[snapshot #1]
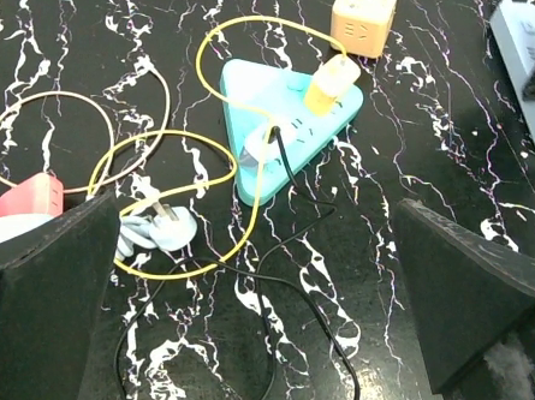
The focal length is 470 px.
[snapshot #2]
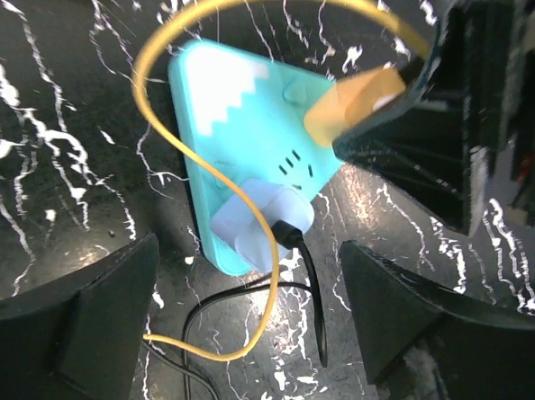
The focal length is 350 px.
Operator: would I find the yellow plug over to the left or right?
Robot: Right
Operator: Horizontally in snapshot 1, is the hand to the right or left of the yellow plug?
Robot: Left
